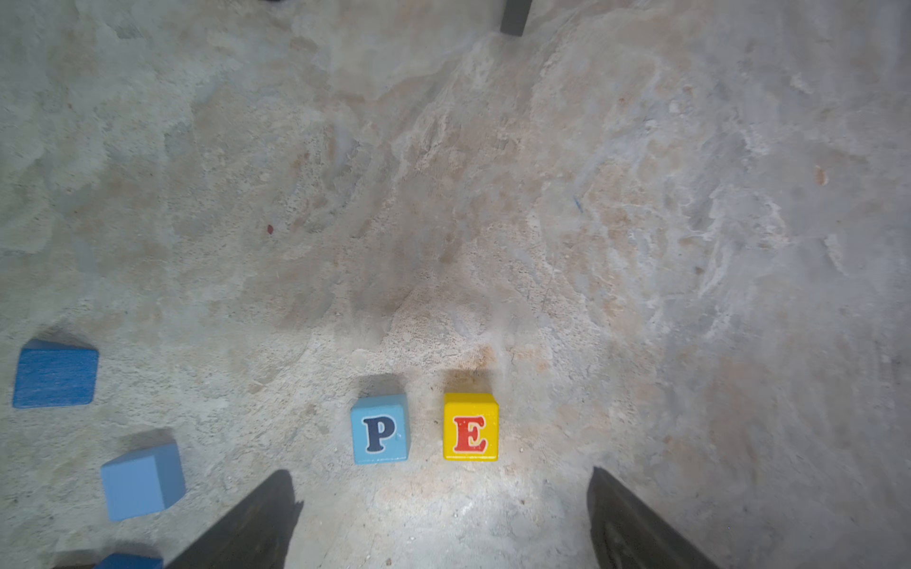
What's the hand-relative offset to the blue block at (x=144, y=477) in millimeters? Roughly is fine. Left 159 millimeters, then down 68 millimeters, then forward 47 millimeters.
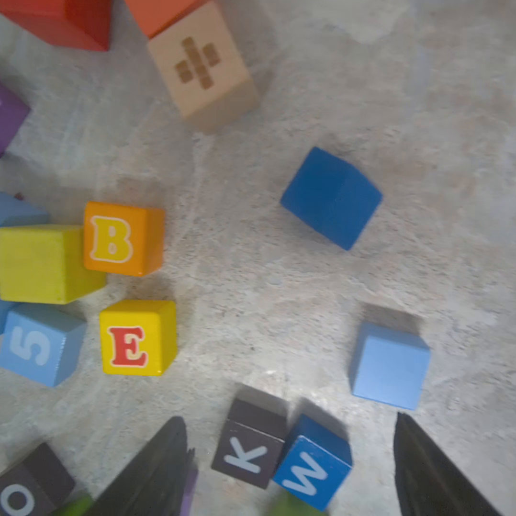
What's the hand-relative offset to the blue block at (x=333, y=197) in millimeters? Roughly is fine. Right 15 millimeters, then up 44 millimeters, then forward 61 millimeters.
